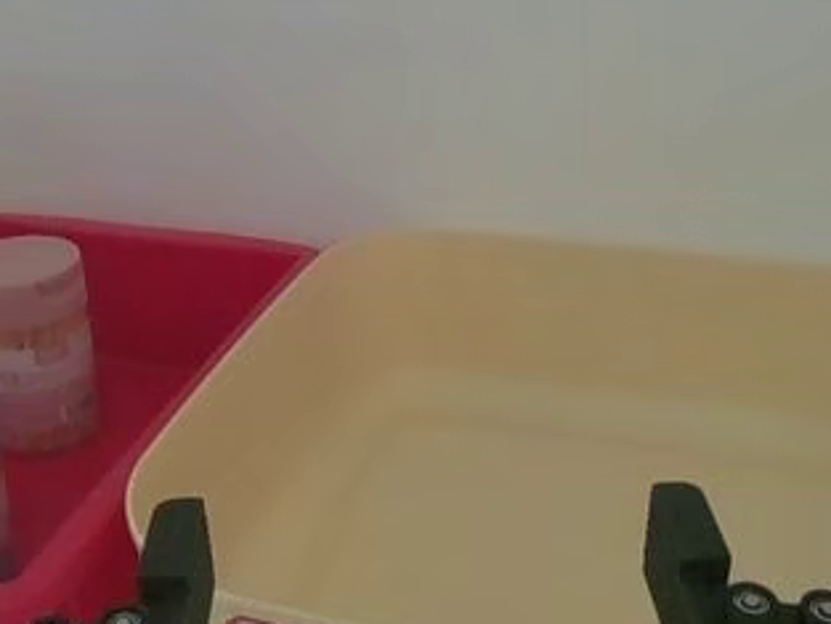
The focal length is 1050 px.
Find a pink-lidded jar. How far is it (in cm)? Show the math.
Pixel: (19, 285)
Edges: (11, 237), (53, 448)
Span in pixels = sqrt((53 - 11)^2 + (448 - 237)^2) = 215 px
Real span ≈ 8.9 cm
Depth = focal length * real span / span in pixels = 1050 * 8.9 / 215 = 43.5 cm
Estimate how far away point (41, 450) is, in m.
0.433
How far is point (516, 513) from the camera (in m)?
0.407
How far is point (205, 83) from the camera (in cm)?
47.1
